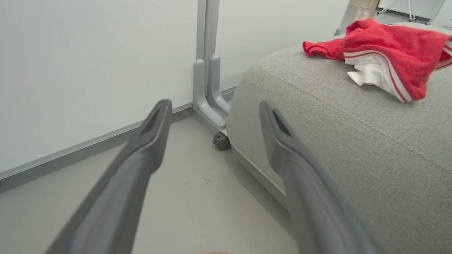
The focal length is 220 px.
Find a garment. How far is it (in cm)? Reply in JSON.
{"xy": [394, 53], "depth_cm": 32.9}
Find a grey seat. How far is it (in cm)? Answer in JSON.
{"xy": [404, 152], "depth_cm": 29.1}
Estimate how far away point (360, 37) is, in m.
0.370
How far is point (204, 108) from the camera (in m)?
0.751
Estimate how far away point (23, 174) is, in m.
0.570
